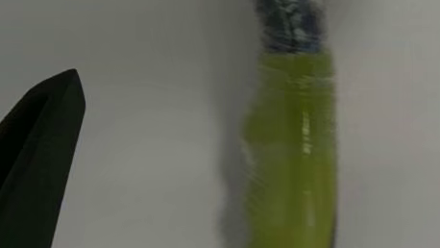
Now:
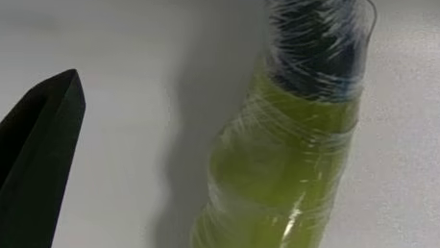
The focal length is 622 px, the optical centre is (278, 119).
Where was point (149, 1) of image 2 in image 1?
[188, 41]
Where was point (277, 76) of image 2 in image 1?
[267, 47]
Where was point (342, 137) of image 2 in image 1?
[322, 83]
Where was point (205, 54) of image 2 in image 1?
[232, 71]
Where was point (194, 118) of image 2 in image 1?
[233, 123]
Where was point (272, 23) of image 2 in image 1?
[257, 12]
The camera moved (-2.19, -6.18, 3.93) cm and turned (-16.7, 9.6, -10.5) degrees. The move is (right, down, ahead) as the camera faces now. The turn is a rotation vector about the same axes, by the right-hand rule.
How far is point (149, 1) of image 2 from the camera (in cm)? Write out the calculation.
Same point in image 1: (188, 41)
Lens distortion: small
With the camera's turn undone = (188, 41) rotated by (16.7, -9.6, 10.5) degrees = (101, -191)
Shift in y = -191 - 1 = -192 px
Pixels from centre = -191 - 119 = -310 px
Depth = (focal length × move down - pixels from centre × move ahead) / shift = (622 × (-6.18) - (-310) × 3.93) / (-192) = (-3843.96 - (-1218.3)) / (-192) = -2625.66 / (-192) = 13.7 cm
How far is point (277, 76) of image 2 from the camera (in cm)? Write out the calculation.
Same point in image 1: (267, 47)
Lens distortion: small
With the camera's turn undone = (267, 47) rotated by (16.7, -9.6, 10.5) degrees = (189, -162)
Shift in y = -162 - 76 = -238 px
Pixels from centre = -162 - 119 = -281 px
Depth = (focal length × move down - pixels from centre × move ahead) / shift = (622 × (-6.18) - (-281) × 3.93) / (-238) = (-3843.96 - (-1104.33)) / (-238) = -2739.63 / (-238) = 11.5 cm
